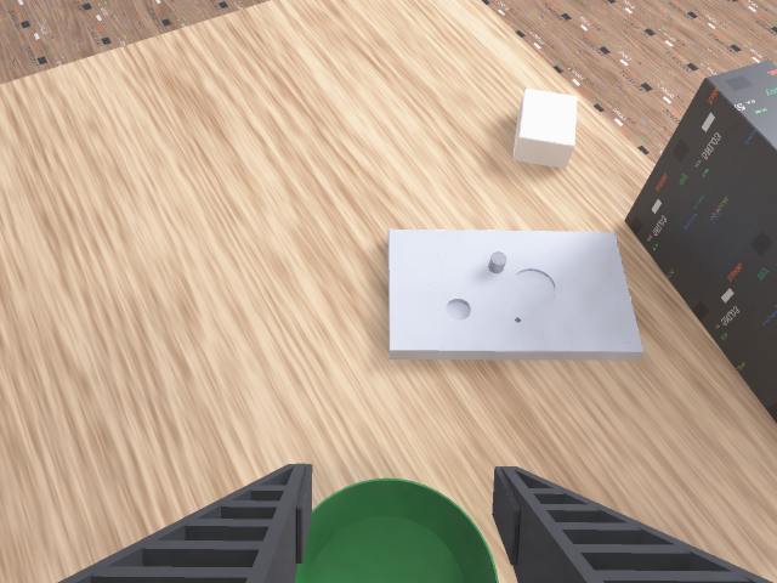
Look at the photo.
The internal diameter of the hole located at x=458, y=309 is 1.9 cm.
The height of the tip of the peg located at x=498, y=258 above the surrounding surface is 1.2 cm.
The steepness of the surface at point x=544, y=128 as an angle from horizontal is 0 deg.
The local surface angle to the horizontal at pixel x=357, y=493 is 86 deg.
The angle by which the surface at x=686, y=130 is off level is 90 deg.
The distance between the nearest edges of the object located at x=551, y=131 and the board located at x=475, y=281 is 8.1 cm.
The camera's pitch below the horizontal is 58 deg.
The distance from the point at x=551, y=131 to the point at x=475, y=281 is 16.7 cm.
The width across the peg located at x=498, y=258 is 1.2 cm.
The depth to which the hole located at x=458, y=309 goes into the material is 0.5 cm.
